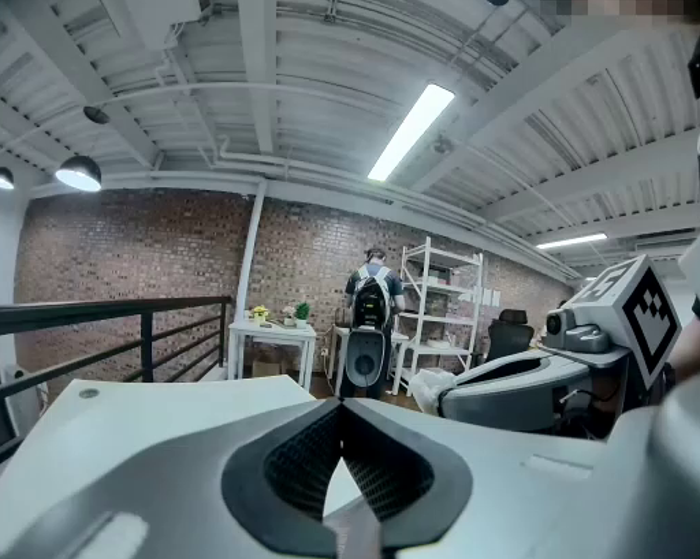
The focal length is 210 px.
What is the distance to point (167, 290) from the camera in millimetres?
2193

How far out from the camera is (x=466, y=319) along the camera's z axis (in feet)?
8.907

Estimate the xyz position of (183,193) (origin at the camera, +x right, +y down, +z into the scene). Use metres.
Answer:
(-2.299, -1.264, 2.331)

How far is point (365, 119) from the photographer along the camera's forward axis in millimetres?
1959

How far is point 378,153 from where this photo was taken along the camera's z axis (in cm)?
249.6

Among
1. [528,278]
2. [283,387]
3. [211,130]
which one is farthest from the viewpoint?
[528,278]

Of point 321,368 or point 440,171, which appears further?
point 321,368

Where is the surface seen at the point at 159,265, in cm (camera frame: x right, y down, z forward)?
(-255.3, -24.2, 217.5)

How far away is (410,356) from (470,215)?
2.344m

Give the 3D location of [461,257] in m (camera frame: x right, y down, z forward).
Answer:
(1.505, -0.315, 2.628)

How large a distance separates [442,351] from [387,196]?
218.5 cm

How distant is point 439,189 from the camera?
3069mm

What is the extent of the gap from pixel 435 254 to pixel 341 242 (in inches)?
50.22

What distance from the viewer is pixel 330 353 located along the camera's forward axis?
2684mm

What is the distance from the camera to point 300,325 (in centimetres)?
205.6

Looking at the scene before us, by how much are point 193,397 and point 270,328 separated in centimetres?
142.2

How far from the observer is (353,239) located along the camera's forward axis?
2.928 meters

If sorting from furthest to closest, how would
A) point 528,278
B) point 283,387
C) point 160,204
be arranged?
point 528,278 > point 160,204 > point 283,387

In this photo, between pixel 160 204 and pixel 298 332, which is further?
pixel 160 204

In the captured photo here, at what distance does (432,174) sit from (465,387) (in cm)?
274.2

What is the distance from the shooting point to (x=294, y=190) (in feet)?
8.897

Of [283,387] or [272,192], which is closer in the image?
[283,387]

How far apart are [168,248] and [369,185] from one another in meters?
2.817
